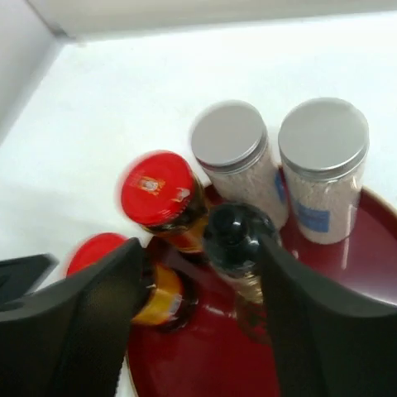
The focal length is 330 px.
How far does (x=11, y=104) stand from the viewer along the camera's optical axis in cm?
71.2

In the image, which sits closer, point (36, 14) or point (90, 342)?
point (90, 342)

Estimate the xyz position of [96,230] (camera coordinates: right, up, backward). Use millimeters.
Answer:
(-140, -44, -450)

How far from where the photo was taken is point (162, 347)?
1.127 feet

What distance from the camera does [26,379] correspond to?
0.204ft

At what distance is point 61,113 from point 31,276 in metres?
0.421

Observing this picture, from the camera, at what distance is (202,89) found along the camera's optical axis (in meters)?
0.500

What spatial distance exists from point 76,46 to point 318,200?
2.162ft

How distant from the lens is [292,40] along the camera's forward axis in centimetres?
48.0

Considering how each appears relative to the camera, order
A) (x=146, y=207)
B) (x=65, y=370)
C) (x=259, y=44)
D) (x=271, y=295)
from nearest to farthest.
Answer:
1. (x=65, y=370)
2. (x=271, y=295)
3. (x=146, y=207)
4. (x=259, y=44)

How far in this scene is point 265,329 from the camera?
0.315 m

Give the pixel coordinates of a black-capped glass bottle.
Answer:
(234, 236)

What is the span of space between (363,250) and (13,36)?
0.779 m

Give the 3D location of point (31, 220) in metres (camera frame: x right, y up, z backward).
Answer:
(-0.257, -0.034, -0.505)

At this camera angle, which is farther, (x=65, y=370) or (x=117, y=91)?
(x=117, y=91)

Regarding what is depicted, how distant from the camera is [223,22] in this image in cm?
56.1

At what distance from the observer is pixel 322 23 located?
1.554 ft

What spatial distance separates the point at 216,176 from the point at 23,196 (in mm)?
413
